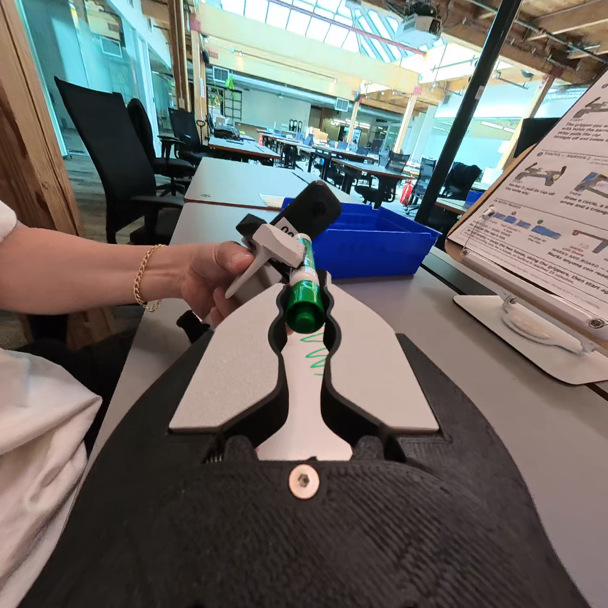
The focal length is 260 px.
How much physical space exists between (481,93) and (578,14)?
6.068 m

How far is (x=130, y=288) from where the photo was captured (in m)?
0.260

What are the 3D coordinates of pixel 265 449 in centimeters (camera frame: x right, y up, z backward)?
(-3.2, -12.1, -21.3)

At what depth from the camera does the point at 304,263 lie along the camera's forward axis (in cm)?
15.1

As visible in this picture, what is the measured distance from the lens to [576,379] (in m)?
0.360

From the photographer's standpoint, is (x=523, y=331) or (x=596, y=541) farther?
(x=523, y=331)

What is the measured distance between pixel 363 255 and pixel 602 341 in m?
0.331

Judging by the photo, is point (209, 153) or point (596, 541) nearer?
point (596, 541)

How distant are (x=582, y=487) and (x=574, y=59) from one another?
8.356 meters

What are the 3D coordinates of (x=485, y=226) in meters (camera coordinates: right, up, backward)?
(0.311, 0.132, -0.438)

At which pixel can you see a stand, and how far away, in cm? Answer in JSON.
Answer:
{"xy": [542, 213], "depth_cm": 37.9}

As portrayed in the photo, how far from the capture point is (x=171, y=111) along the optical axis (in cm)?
354.3

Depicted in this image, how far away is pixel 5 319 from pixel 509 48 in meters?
7.916

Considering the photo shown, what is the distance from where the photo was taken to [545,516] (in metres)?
0.207

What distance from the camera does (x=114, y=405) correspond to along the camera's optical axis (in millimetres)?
222

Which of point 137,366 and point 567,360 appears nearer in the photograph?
point 137,366

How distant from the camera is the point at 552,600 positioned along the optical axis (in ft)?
0.127

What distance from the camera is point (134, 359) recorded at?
0.869 feet

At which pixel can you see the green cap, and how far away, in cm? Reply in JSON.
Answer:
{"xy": [302, 307], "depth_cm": 11.7}
